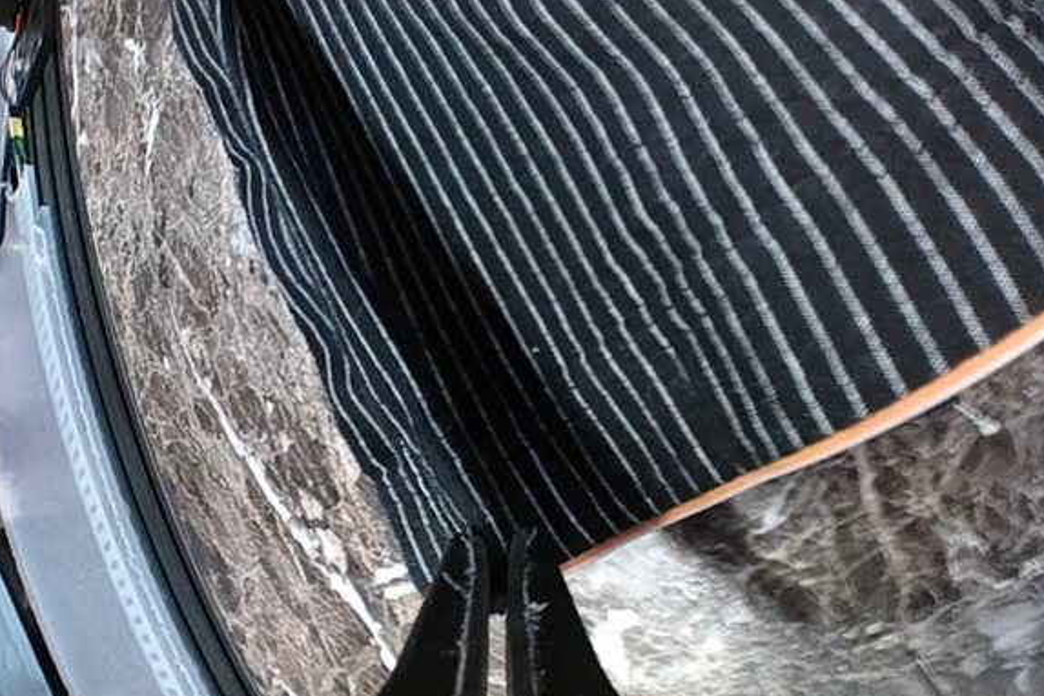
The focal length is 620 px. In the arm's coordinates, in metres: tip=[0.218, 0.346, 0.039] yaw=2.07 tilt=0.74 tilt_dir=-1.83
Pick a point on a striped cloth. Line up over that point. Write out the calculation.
Striped cloth: at (653, 152)
Where the gripper would land: (506, 581)
Error right in the picture ≈ 0.019 m
Error up in the picture ≈ 0.073 m
Picture right, in the arm's axes = (cos(yaw), sin(yaw)) = (cos(2.07), sin(2.07)) = (-0.479, 0.878)
Picture up, in the arm's axes = (-sin(yaw), cos(yaw)) = (-0.878, -0.479)
Move = error right × picture right + error up × picture up = 0.019 × (-0.479, 0.878) + 0.073 × (-0.878, -0.479) = (-0.073, -0.018) m
Goal = tip + move = (0.218, 0.346) + (-0.073, -0.018) = (0.145, 0.328) m
Length of the move = √((-0.073)² + (-0.018)²) = 0.075 m
Lined up already (within 0.02 m)? 0.075 ≥ 0.02, so no
